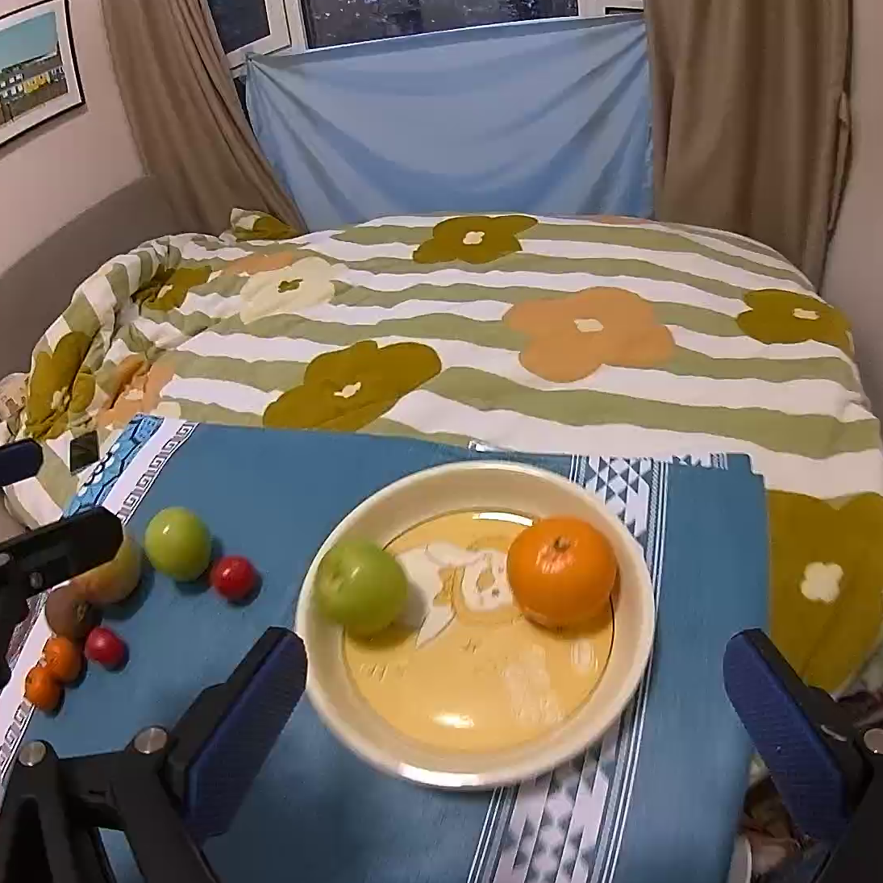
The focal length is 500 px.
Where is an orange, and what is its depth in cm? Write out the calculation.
Pixel: (562, 560)
Opposite edges: (562, 515), (562, 631)
Size in pixels = 631 - 515 = 116 px
Real size ≈ 6.3 cm
Distance = focal length × real size / size in pixels = 500 × 6.3 / 116 = 27.2 cm
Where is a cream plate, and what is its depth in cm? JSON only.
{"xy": [641, 587], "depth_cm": 25.6}
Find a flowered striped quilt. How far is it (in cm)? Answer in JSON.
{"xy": [512, 329], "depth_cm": 79.6}
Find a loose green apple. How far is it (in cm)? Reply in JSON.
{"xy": [177, 543], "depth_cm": 29.1}
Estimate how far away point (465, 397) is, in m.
0.706
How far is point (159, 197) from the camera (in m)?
1.169
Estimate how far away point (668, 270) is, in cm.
88.6
